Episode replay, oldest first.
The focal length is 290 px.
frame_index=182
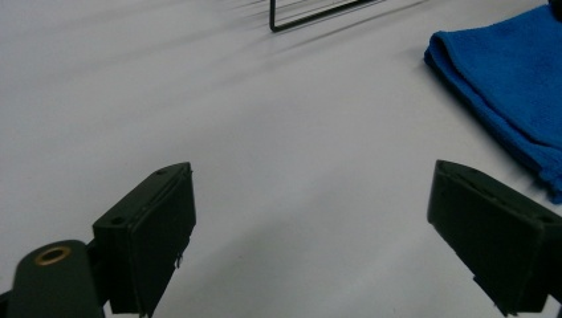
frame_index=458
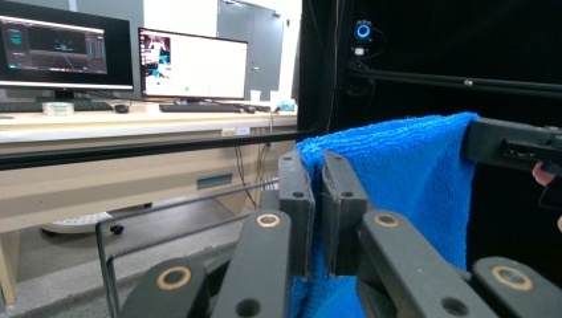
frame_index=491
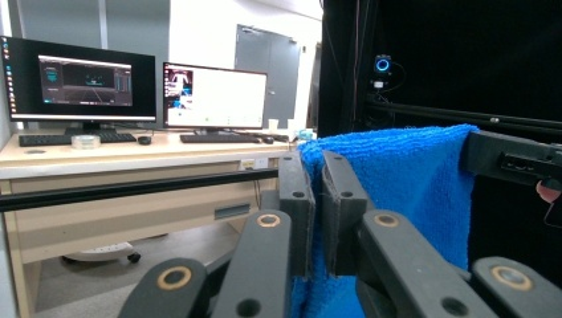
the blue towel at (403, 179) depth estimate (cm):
15.8
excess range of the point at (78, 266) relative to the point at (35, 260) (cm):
45.2
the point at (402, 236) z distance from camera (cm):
6.6
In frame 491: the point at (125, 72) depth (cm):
145.5
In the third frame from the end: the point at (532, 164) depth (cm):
17.5
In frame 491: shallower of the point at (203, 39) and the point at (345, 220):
point at (345, 220)
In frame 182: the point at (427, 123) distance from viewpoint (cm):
19.6
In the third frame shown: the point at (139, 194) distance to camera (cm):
95.1
